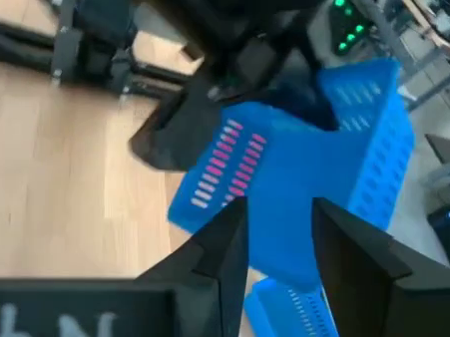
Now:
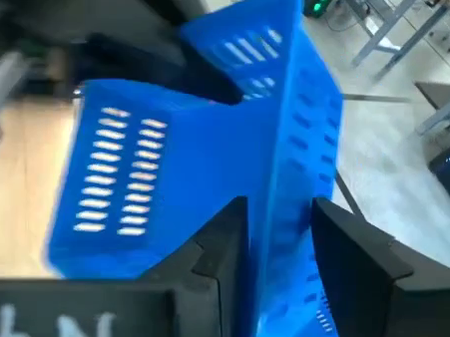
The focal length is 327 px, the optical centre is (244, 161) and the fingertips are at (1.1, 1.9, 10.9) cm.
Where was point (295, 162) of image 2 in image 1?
[367, 193]
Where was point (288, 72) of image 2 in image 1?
[382, 117]
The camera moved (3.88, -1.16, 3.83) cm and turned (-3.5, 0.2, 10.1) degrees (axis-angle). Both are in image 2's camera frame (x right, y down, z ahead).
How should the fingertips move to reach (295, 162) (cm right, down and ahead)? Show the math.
In image 1: (367, 193)
Lens distortion: small
With the camera's turn undone = (367, 193) rotated by (3.5, -0.2, -10.1) degrees = (367, 151)
Disparity in x = 367 - 295 = 72 px
Pixels from centre = 367 - 244 = 123 px
Depth = (focal length * move right - pixels from centre * move ahead) / disparity = (327 * 3.88 - 123 * 3.83) / 72 = (1268.76 - 471.09) / 72 = 797.67 / 72 = 11.1 cm
Right of the camera = (x - centre x) * depth / focal length = (295 - 244) * 11.1 / 327 = 1.7 cm
Down from the camera = (y - centre y) * depth / focal length = (162 - 161) * 11.1 / 327 = 0.0 cm
From the fingertips = (right, down, depth) - fingertips = (1.7, 0.0, 11.1) - (1.1, 1.9, 10.9) = (0.6, -1.9, 0.2) cm
Would closing now pinch that exact spot? maybe
